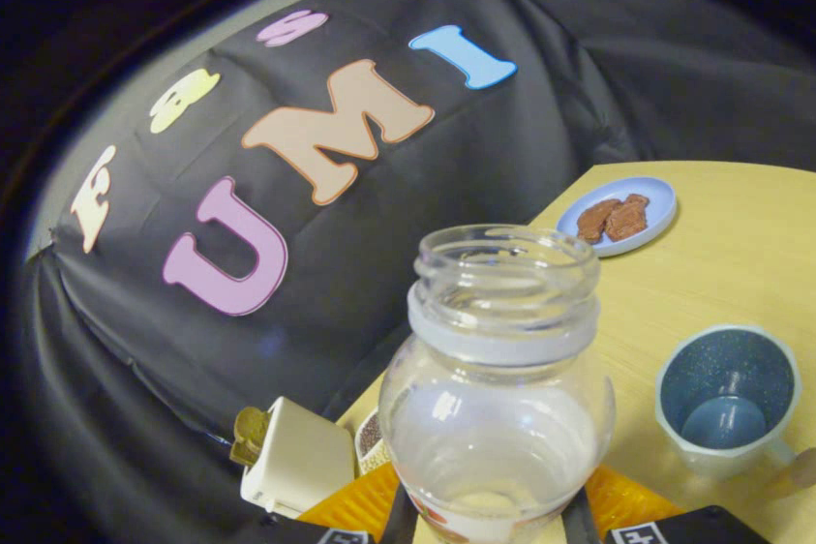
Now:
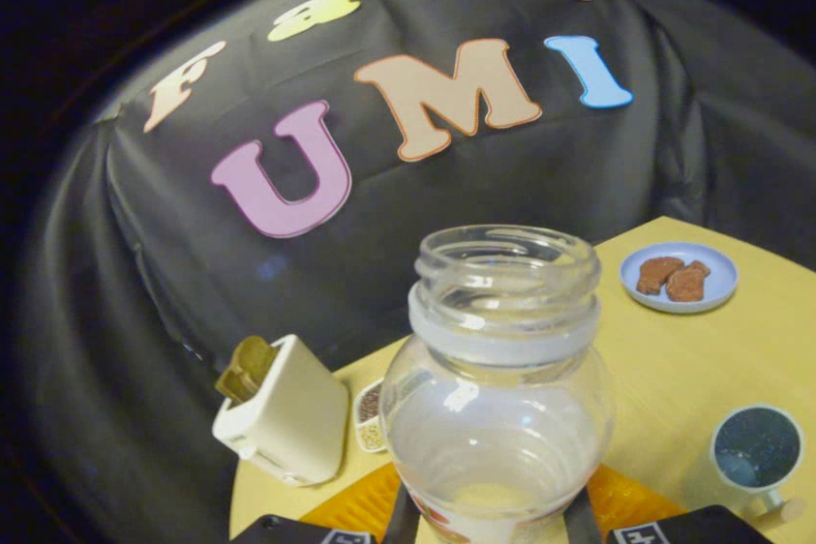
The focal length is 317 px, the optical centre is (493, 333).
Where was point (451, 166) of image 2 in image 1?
[369, 194]
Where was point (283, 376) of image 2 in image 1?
[278, 432]
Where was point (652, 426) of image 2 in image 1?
[631, 385]
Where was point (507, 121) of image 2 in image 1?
[404, 132]
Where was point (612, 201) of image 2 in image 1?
[538, 169]
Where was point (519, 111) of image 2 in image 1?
[411, 119]
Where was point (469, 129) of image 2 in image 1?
[370, 153]
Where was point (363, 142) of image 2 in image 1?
[279, 202]
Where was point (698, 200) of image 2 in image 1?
[624, 139]
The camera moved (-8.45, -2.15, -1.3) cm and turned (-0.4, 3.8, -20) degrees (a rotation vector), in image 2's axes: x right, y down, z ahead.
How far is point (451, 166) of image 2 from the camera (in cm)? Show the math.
In image 1: (369, 194)
Lens distortion: too large to triangulate
Estimated depth ≈ 56.0 cm
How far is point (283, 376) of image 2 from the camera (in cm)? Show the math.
In image 1: (278, 432)
Lens distortion: too large to triangulate
Estimated depth ≈ 33.6 cm
